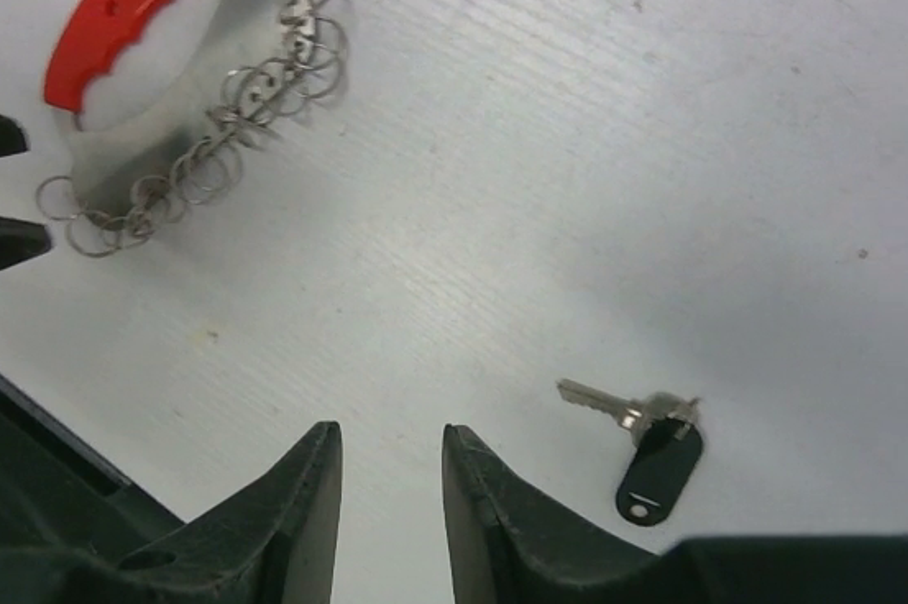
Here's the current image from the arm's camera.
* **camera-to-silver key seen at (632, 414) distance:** 24.8 centimetres
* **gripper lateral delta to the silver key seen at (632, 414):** Right: 9.2 centimetres
